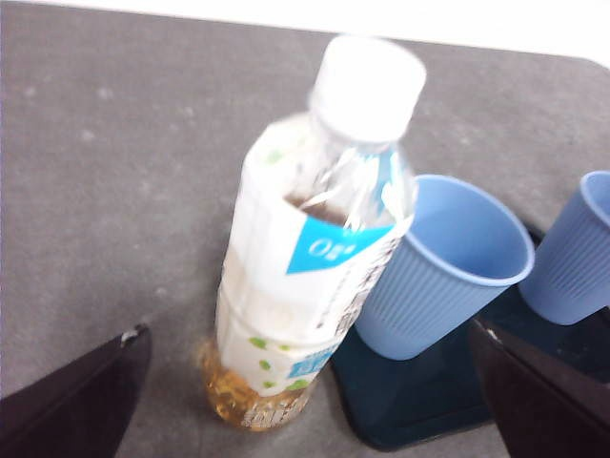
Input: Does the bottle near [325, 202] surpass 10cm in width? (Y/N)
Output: N.
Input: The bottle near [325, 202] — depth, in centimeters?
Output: 13.3cm.
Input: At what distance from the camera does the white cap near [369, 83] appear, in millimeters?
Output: 121mm.
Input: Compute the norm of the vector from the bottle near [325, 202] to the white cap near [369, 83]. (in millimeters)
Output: 37mm.
